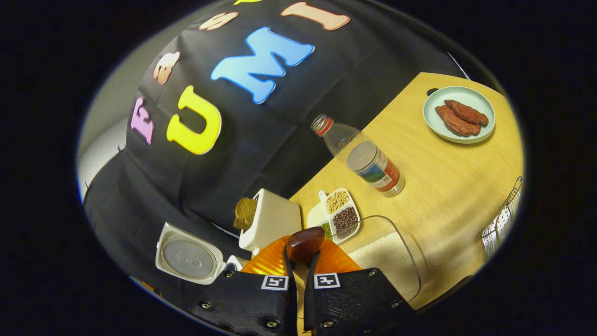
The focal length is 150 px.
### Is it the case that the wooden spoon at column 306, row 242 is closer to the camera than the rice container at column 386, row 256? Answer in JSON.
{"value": true}

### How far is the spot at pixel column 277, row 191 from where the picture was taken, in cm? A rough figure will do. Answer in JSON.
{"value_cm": 76}

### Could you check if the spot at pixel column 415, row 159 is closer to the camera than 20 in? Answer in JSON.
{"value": true}

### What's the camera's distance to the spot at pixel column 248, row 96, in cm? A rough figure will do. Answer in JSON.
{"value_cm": 49}

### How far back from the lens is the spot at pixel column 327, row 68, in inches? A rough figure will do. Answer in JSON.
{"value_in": 16}

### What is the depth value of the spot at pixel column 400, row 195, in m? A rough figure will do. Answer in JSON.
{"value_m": 0.25}

